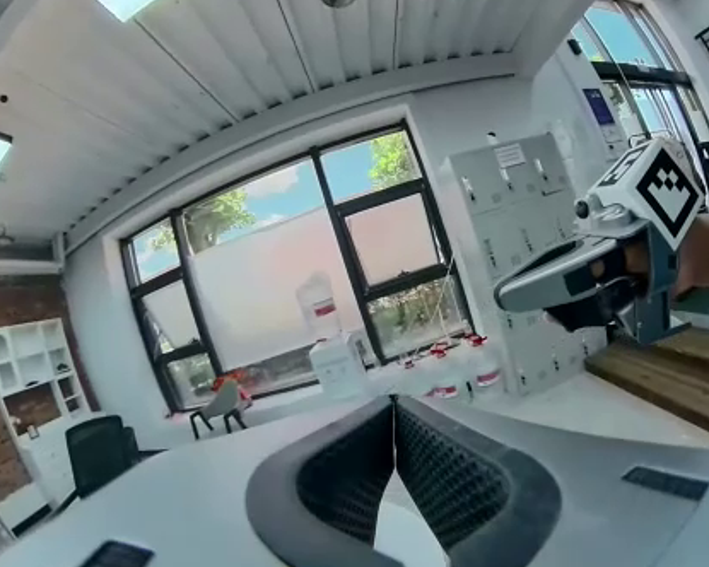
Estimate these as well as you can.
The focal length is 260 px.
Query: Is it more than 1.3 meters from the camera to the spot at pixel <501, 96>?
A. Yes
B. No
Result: A
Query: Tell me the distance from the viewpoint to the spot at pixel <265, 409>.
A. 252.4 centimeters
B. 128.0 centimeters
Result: A
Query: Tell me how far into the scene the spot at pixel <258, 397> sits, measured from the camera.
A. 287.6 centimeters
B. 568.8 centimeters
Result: A
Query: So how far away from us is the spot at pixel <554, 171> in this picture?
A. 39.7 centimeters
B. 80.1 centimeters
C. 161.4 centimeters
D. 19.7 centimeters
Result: C
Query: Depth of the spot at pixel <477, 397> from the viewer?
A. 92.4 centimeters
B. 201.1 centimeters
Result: B
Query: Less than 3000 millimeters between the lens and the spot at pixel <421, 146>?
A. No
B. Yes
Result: B
